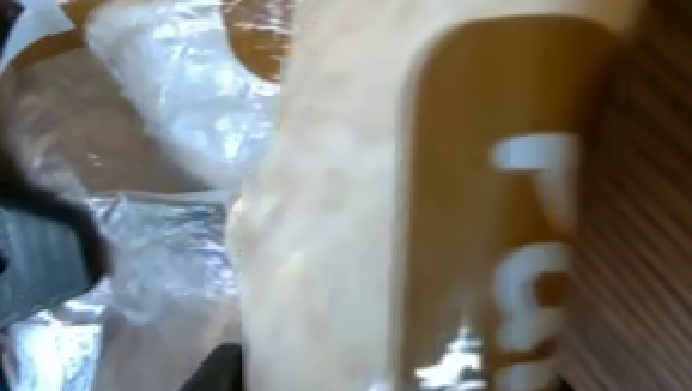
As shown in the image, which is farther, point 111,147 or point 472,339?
point 111,147

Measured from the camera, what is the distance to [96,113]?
0.454 feet

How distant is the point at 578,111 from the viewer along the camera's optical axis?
6.5 cm

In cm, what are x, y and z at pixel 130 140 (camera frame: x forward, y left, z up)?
(13.7, 3.7, 1.0)

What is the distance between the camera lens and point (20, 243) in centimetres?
14.0

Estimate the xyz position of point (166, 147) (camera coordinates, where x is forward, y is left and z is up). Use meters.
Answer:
(0.135, 0.030, 0.008)

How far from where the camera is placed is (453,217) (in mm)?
66

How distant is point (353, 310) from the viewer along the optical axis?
0.236 ft

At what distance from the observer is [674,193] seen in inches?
6.02

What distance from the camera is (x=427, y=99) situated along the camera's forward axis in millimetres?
66

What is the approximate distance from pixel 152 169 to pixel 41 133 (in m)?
0.022

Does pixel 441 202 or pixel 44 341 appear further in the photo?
pixel 44 341

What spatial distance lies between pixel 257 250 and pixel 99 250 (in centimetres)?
6.9

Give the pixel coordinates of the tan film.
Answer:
[420, 106]

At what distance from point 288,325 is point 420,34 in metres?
0.031

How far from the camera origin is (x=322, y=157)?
0.073 m

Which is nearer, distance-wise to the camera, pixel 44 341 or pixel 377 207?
pixel 377 207
